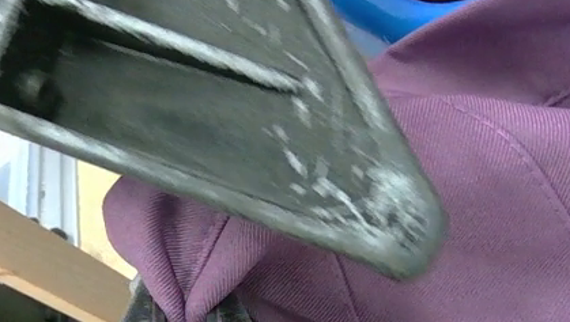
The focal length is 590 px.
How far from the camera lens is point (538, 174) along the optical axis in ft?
0.481

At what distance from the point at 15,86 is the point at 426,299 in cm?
10.3

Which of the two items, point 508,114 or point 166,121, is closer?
point 166,121

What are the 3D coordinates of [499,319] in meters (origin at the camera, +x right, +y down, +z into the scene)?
(0.050, 0.038, 0.143)

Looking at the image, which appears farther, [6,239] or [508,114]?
[6,239]

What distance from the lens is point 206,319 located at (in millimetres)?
108

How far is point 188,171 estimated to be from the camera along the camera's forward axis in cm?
9.9

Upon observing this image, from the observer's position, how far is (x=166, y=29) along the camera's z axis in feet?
0.347

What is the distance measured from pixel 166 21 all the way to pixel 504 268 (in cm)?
9.7

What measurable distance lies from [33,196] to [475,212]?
47.8cm

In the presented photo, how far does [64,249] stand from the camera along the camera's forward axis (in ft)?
0.721

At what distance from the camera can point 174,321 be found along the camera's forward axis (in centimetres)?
10.5

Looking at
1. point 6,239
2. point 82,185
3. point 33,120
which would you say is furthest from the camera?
point 82,185

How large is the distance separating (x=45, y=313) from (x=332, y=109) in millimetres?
362

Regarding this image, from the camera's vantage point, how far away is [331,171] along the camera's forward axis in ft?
0.321

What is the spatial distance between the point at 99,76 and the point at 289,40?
0.112 ft

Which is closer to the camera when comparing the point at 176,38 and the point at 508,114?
the point at 176,38

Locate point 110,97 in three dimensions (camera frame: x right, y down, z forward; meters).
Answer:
(-0.031, -0.011, 0.104)

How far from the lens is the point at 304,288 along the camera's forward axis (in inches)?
5.44

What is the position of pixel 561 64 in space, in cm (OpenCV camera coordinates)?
(8.0, -2.8, 19.3)

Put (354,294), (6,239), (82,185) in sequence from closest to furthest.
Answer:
(354,294), (6,239), (82,185)

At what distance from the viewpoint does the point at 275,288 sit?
0.445 ft
